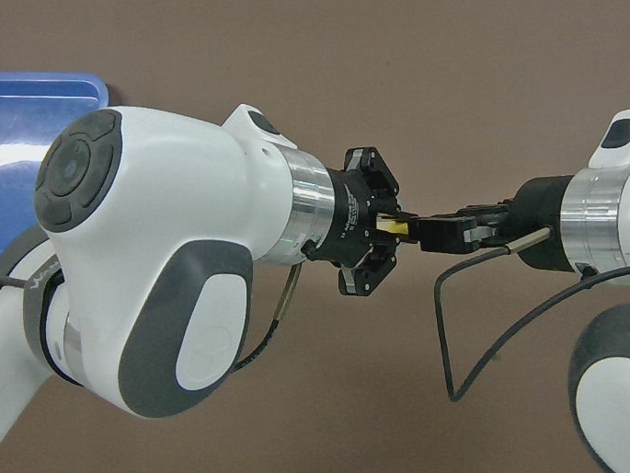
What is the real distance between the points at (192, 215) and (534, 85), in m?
0.650
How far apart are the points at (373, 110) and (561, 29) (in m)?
0.302
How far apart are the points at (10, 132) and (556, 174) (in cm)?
77.1
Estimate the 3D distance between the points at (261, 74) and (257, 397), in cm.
44.4
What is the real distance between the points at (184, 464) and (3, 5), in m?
0.695
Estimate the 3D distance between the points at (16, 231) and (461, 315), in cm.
61.6
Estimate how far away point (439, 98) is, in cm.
89.7
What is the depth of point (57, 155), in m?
0.346
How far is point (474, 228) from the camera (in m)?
0.500
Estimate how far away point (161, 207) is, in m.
0.343
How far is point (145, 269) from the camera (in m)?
0.348
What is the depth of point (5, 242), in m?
0.856
